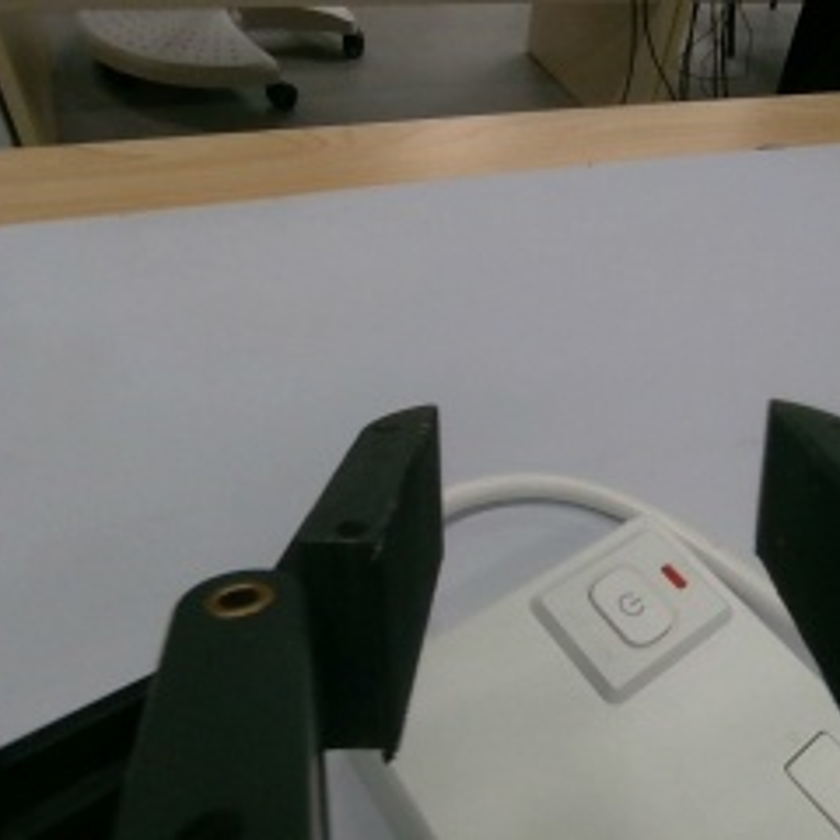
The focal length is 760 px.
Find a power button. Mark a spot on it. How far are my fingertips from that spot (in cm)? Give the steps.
Where the fingertips would meet: at (594, 463), depth ≈ 11.2 cm
Power button: at (624, 600), depth ≈ 16.5 cm
Forward = object depth - fingertip depth = 16.5 - 11.2 = 5.3 cm
Right of the fingertips ≈ 1.2 cm
Down from the fingertips ≈ 3.3 cm
Straight-line distance = √(forward² + right² + down²) = √(5.3² + 1.2² + 3.3²) = 6.4 cm
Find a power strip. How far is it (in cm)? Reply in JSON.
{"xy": [624, 715], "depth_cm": 14.9}
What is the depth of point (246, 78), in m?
1.551
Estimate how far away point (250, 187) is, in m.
0.335
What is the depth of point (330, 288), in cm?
26.8
